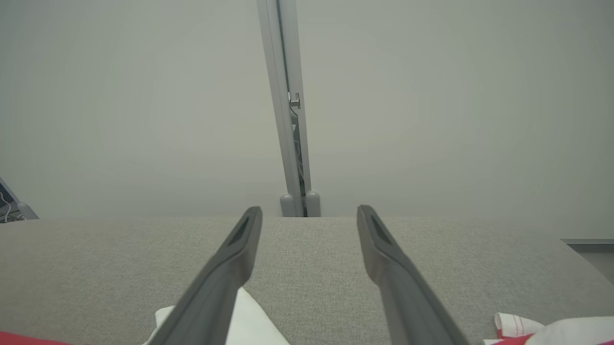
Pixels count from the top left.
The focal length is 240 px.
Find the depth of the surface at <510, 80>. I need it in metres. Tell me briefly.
From the viewpoint of this photo, the surface at <510, 80> is 0.466 metres away.
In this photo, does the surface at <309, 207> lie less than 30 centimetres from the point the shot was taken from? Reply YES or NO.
NO
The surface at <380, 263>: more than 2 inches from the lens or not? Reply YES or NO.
YES
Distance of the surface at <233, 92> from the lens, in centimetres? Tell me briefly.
The surface at <233, 92> has a depth from the camera of 53.6 centimetres.
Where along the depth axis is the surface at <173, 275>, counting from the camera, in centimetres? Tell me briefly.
Measured from the camera, the surface at <173, 275> is 27.9 centimetres away.
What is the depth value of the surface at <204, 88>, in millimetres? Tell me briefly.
The surface at <204, 88> lies at roughly 538 millimetres from the camera.
